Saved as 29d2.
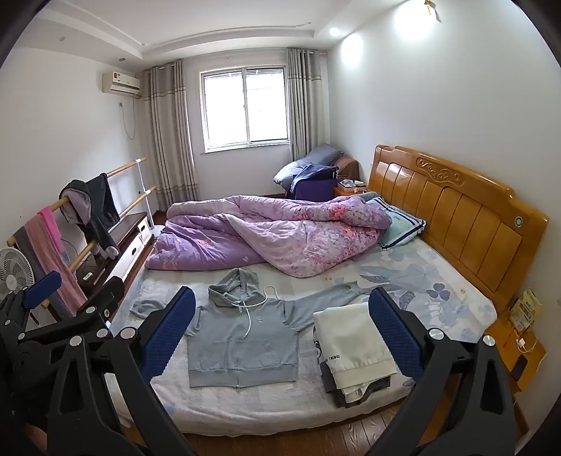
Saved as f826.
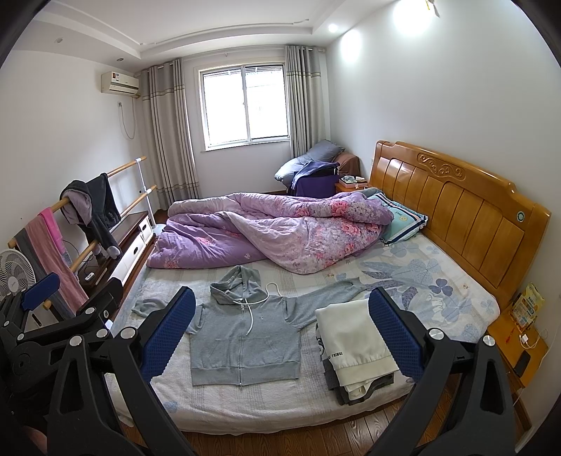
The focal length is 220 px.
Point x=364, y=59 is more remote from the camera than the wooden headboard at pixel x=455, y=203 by 73 centimeters.
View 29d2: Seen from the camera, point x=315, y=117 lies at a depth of 317 centimeters.
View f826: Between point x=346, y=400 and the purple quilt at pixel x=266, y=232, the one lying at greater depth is the purple quilt at pixel x=266, y=232.
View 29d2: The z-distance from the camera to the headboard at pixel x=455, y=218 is 105 centimeters.
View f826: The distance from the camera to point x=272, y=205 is 166 centimeters.
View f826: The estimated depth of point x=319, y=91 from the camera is 295 centimeters.
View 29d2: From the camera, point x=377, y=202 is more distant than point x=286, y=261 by 53 centimeters.
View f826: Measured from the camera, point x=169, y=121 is 279 centimeters away.
